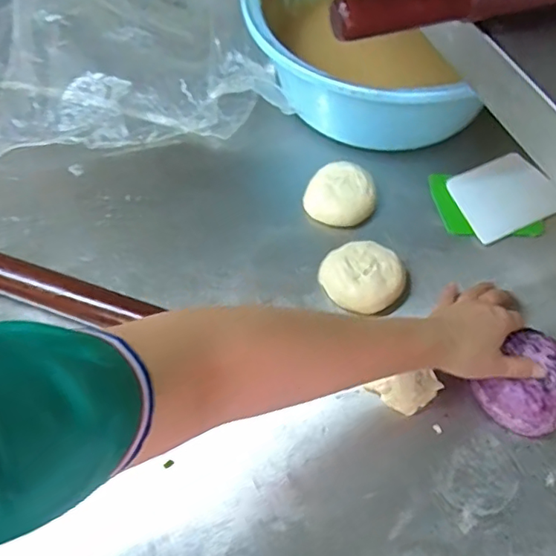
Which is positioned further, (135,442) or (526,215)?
(526,215)

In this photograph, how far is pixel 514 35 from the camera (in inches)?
14.89

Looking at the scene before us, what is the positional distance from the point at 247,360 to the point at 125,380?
85 mm

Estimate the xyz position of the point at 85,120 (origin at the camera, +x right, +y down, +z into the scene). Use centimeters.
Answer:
(-25.8, -21.2, 73.8)

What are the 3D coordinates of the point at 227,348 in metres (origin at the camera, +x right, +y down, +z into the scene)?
(-0.029, 0.041, 0.317)

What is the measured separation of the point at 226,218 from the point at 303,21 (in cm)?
32.1

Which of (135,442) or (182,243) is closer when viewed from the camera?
(135,442)

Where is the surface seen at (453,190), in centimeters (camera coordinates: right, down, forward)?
(21.4, -10.7, 67.2)

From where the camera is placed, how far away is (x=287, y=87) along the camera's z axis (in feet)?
2.293

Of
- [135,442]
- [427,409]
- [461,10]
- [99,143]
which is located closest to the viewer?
[135,442]

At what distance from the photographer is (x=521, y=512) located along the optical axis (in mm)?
487

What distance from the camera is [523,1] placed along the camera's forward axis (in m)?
0.365

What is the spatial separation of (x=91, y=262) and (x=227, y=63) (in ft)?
1.046

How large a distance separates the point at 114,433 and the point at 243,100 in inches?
22.88

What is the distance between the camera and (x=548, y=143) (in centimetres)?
68.6

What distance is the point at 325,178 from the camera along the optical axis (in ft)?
2.104

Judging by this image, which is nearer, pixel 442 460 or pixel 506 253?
pixel 442 460

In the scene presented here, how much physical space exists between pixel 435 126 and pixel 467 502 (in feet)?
1.369

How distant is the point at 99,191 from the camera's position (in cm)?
68.7

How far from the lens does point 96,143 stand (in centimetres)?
71.6

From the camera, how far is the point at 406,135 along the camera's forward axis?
2.190 feet

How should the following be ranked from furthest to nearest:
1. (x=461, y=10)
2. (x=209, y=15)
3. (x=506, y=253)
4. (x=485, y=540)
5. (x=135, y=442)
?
1. (x=209, y=15)
2. (x=506, y=253)
3. (x=485, y=540)
4. (x=461, y=10)
5. (x=135, y=442)

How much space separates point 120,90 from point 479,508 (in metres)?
0.649
